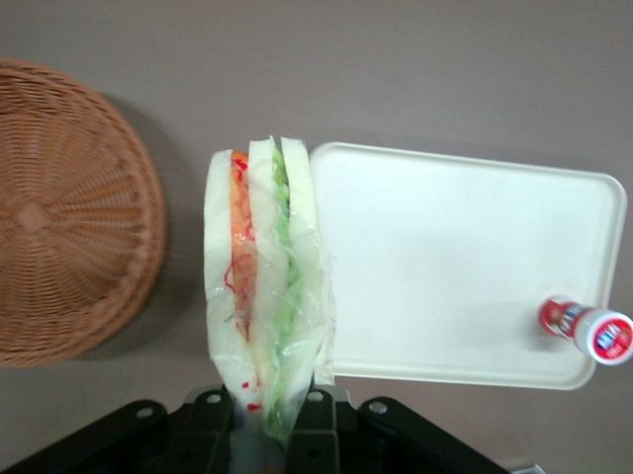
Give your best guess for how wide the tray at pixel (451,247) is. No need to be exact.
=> Edge to edge, the tray at pixel (451,247) spans 35 cm.
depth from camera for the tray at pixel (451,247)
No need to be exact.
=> The estimated depth of the tray at pixel (451,247) from the camera is 45 cm.
